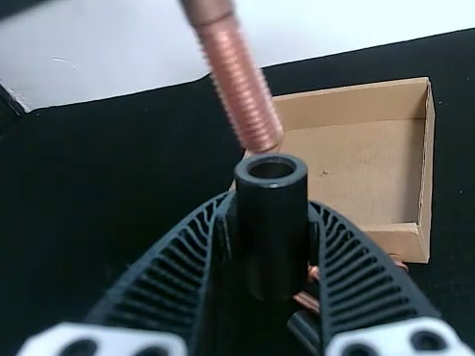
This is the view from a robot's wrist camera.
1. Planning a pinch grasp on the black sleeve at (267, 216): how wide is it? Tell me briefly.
For the black sleeve at (267, 216), the width is 2 cm.
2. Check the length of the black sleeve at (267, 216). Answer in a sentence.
End to end, the black sleeve at (267, 216) spans about 4 cm.
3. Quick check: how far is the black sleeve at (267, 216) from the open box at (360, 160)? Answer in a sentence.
The straight-line distance between the black sleeve at (267, 216) and the open box at (360, 160) is 28 cm.
